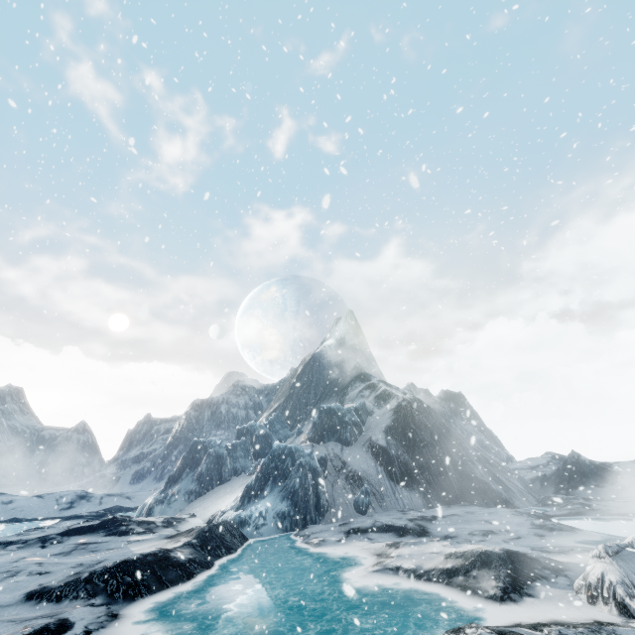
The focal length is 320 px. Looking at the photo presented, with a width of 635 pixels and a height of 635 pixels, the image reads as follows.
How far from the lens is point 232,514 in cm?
2139

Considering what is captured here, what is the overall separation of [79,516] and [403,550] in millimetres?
34515

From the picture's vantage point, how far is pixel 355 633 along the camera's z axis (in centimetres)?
831

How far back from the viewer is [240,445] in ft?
131

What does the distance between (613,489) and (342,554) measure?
2897cm

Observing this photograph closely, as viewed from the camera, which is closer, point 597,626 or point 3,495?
point 597,626

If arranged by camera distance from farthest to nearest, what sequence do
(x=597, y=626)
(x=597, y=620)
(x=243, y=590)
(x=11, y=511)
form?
(x=11, y=511) > (x=243, y=590) > (x=597, y=620) > (x=597, y=626)

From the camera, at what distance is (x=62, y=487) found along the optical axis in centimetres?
7694

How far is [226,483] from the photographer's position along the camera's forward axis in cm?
3353

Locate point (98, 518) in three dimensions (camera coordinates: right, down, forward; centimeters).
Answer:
(-2222, 2041, 3225)

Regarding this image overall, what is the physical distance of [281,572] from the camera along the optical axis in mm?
13844

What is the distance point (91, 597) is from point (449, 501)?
2484 centimetres

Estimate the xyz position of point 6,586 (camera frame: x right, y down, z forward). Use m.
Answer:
(-11.53, 9.99, 11.77)

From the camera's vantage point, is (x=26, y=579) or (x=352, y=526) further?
(x=352, y=526)

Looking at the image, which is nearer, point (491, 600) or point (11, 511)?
point (491, 600)

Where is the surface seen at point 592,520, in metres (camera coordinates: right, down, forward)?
(17.52, 12.91, 20.20)

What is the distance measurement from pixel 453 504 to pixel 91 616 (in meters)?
25.1

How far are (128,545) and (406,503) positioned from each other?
750 inches

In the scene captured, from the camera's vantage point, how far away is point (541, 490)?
33250 mm

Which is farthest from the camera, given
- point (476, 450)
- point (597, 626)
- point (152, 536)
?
point (476, 450)

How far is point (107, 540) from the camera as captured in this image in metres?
19.0

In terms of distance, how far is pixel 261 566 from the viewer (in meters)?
15.0

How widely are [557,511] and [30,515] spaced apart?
57.7m
